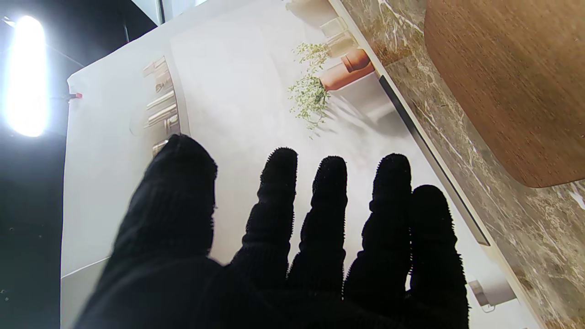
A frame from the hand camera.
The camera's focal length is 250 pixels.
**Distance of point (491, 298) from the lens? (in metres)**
0.481

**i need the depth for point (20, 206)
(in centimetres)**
182.6

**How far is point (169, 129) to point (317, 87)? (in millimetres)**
555

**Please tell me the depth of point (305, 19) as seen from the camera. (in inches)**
33.9

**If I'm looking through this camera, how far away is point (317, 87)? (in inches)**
30.0

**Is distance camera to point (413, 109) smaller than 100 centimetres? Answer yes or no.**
Yes

